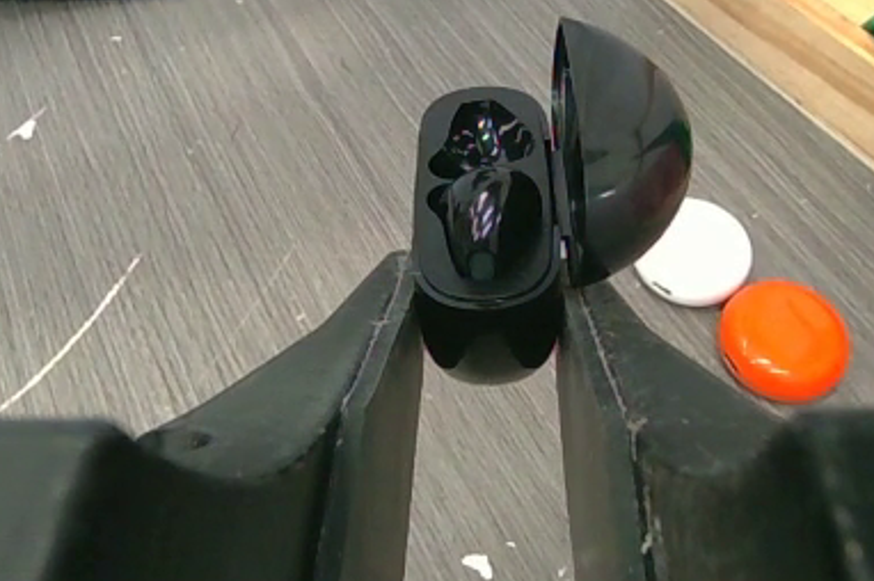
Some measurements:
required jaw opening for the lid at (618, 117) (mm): 17
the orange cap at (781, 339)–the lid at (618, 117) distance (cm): 24.8
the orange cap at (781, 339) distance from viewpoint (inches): 13.2
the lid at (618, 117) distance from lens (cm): 11.6
